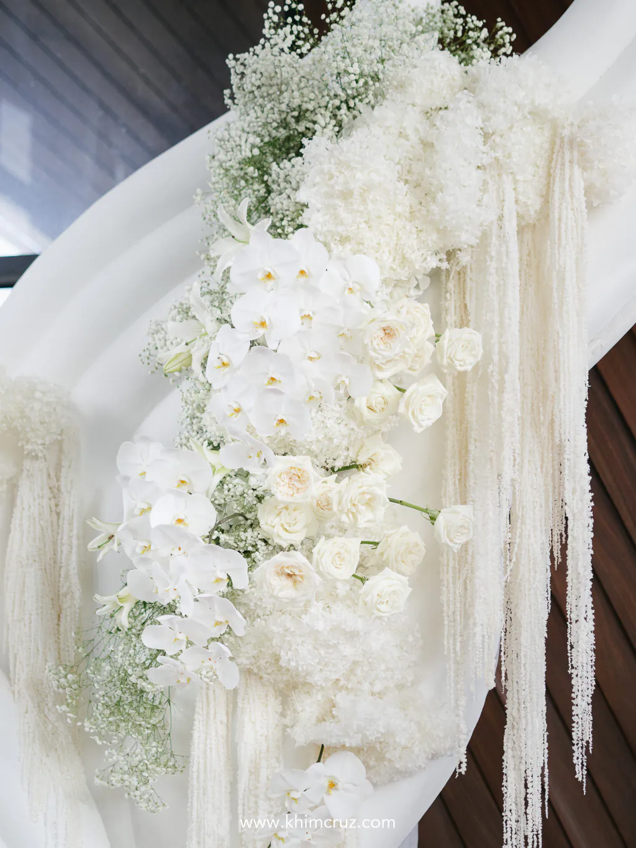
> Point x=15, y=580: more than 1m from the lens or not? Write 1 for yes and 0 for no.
1
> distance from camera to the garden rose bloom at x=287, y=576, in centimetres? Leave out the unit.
121.0
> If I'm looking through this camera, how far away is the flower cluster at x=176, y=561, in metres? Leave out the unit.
1.124
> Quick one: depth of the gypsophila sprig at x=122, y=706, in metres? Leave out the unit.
1.396
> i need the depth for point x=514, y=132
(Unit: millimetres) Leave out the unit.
1316
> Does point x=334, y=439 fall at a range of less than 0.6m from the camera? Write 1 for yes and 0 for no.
0
